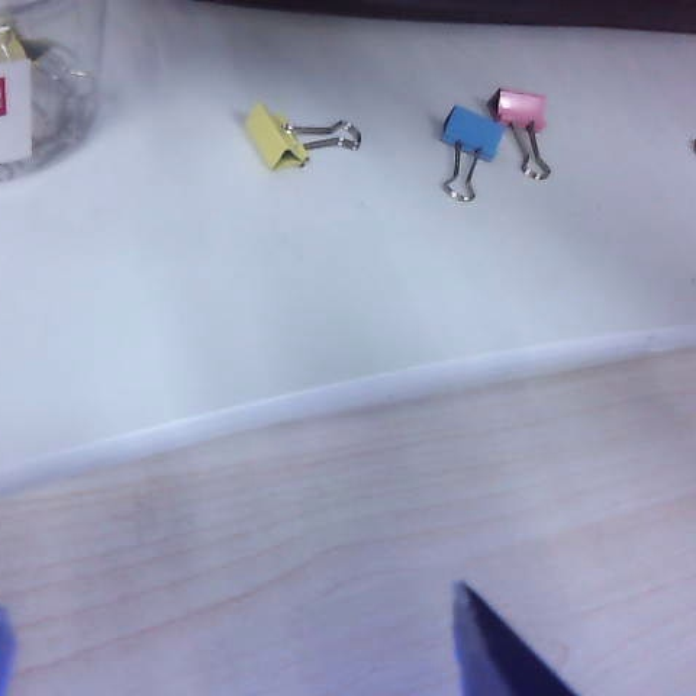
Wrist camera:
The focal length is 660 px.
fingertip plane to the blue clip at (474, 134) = 24 cm.
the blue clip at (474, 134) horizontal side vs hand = Right.
